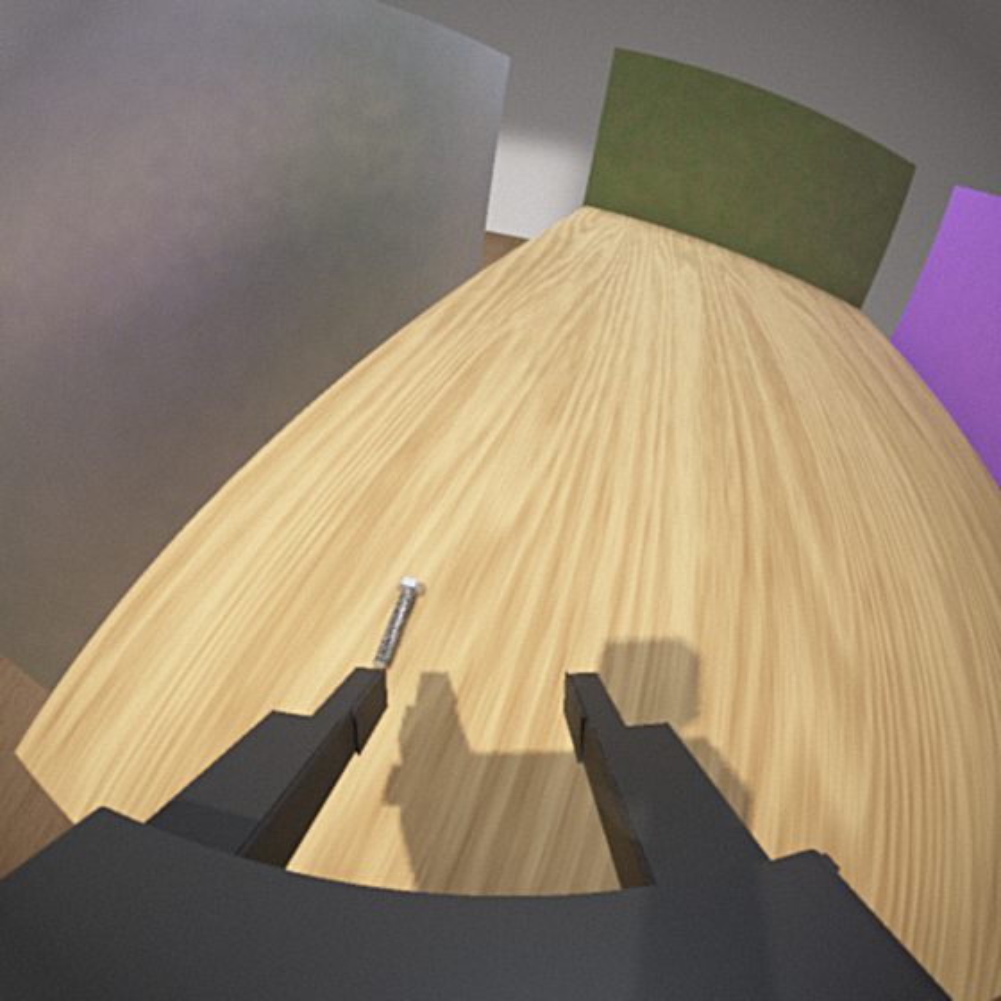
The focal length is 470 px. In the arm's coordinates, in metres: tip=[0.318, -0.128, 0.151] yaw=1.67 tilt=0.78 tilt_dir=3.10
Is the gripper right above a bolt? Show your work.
Bolt: at (397, 619)
Where the gripper would land if it went straight down: (463, 738)
Error right in the image ≈ -0.038 m
Error up in the image ≈ 0.060 m
Image right, in the arm's axes = (cos(yaw), sin(yaw)) = (cos(1.67), sin(1.67)) = (-0.099, 0.995)
Image up, in the arm's axes = (-sin(yaw), cos(yaw)) = (-0.995, -0.099)
Move = error right × image right + error up × image up = -0.038 × (-0.099, 0.995) + 0.060 × (-0.995, -0.099) = (-0.056, -0.044) m
Goal = tip + move = (0.318, -0.128) + (-0.056, -0.044) = (0.262, -0.172) m
Length of the move = √((-0.056)² + (-0.044)²) = 0.071 m
Lined up (within 0.02 m)? 0.071 ≥ 0.02, so no
